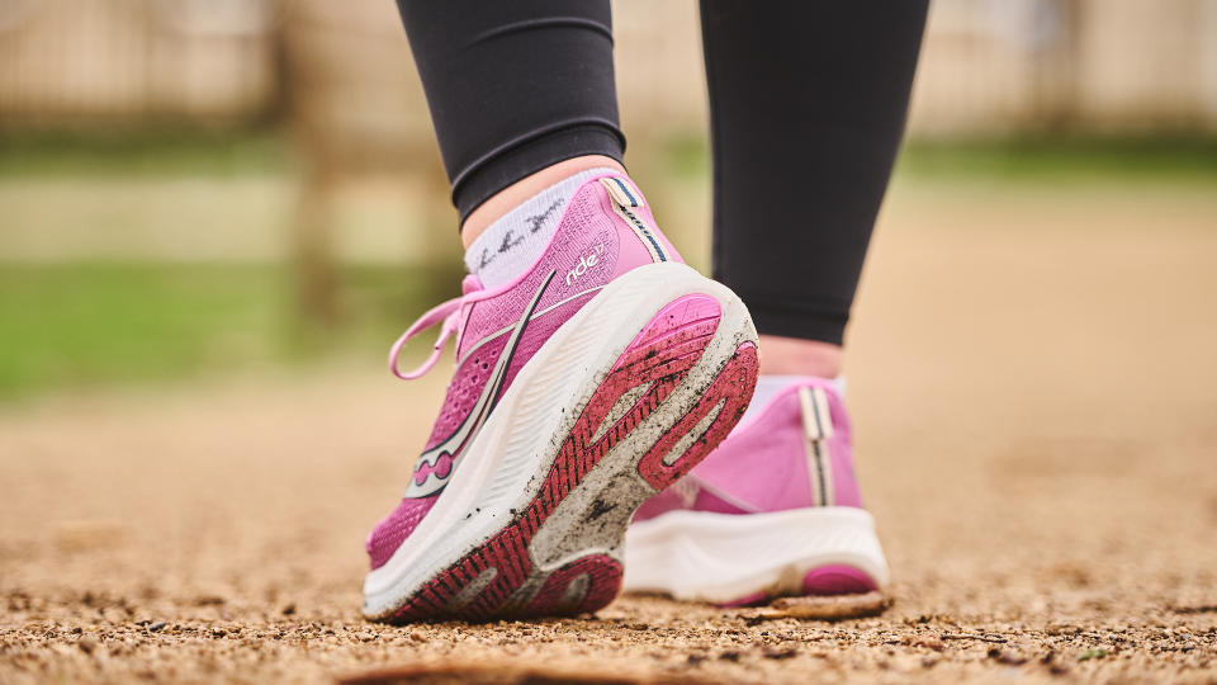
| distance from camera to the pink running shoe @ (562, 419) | 68.7 cm |
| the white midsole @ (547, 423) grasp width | 8.2 cm |
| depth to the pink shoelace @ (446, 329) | 76.2 cm |
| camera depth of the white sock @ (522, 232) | 71.6 cm |
